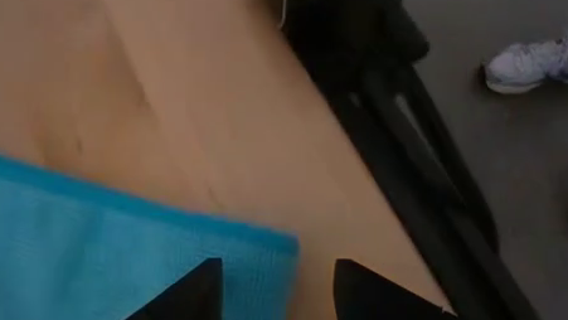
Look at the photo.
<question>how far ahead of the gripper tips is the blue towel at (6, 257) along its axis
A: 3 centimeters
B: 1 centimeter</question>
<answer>A</answer>
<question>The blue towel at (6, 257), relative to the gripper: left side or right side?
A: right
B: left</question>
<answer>B</answer>
